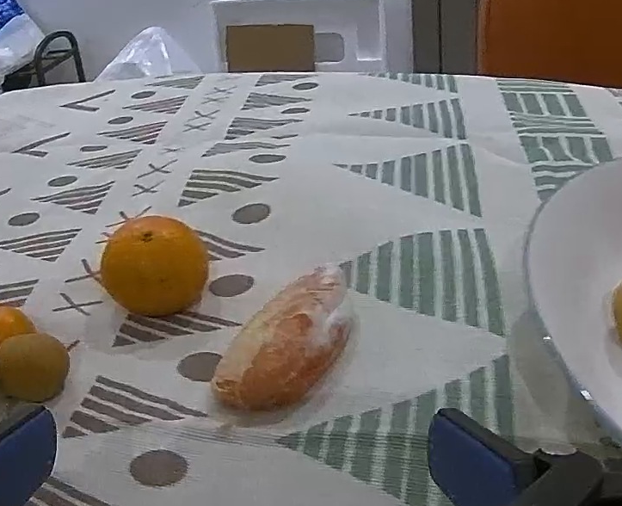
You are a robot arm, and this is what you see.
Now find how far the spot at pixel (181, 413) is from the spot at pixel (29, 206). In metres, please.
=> ~0.184 m
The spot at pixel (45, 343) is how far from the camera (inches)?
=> ~8.3 in
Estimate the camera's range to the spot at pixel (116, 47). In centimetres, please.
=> ~176.6 cm
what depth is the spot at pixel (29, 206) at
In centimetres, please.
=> ~32.9 cm
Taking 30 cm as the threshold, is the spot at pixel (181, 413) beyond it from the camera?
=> no
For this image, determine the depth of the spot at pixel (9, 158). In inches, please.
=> ~15.6 in
